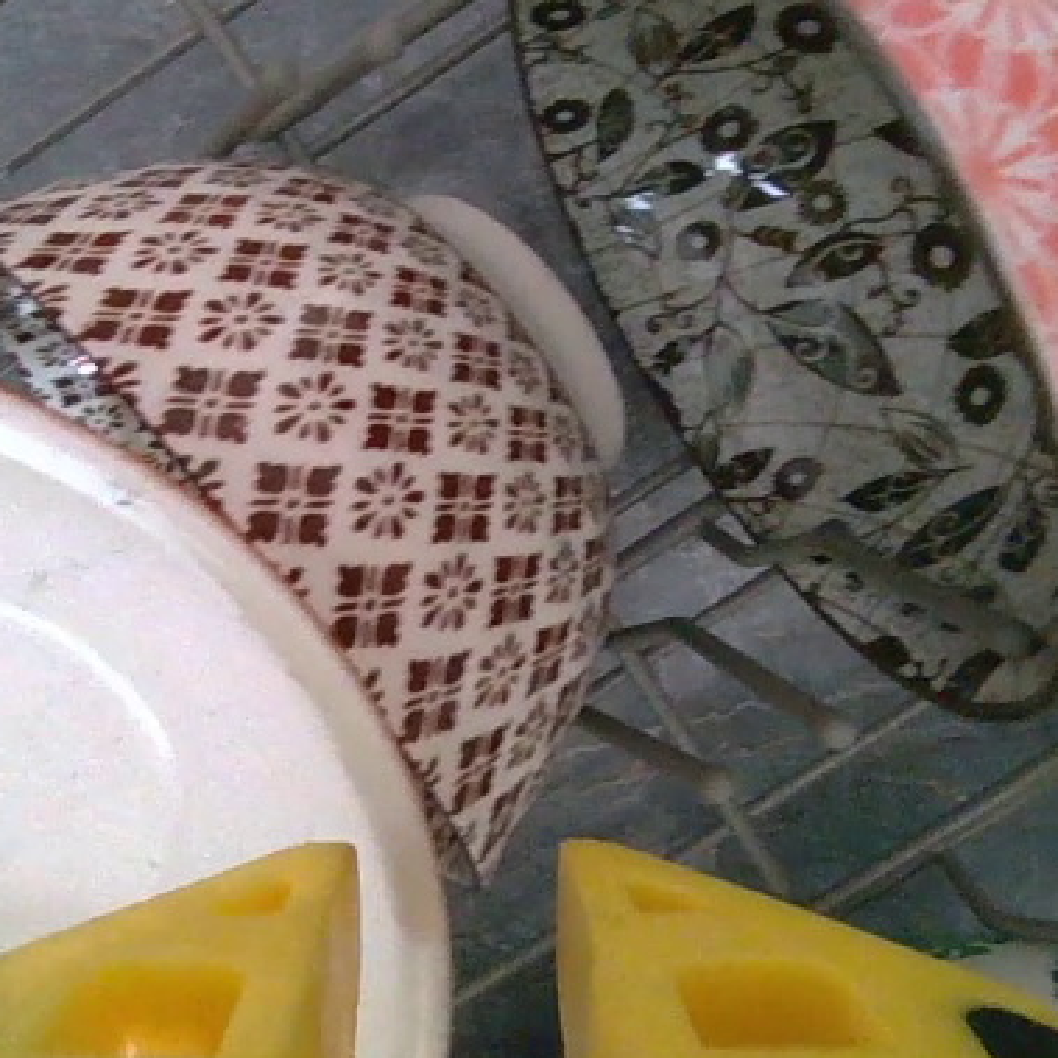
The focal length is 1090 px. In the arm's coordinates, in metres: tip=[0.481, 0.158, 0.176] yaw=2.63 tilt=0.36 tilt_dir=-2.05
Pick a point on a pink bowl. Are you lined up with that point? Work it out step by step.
Pink bowl: pixel (970, 93)
Where the gripper would land: (464, 785)
Gap right in the image ≈ 0.040 m
Gap up in the image ≈ 0.066 m
Image right, in the arm's axes = (cos(yaw), sin(yaw)) = (cos(2.63), sin(2.63)) = (-0.872, 0.490)
Image up, in the arm's axes = (-sin(yaw), cos(yaw)) = (-0.490, -0.872)
Move = gap right × image right + gap up × image up = 0.040 × (-0.872, 0.490) + 0.066 × (-0.490, -0.872) = (-0.067, -0.038) m
Target = tip + move = (0.481, 0.158) + (-0.067, -0.038) = (0.414, 0.120) m
Distance to move = √((-0.067)² + (-0.038)²) = 0.077 m
Lined up (within 0.02 m)? 0.077 ≥ 0.02, so no
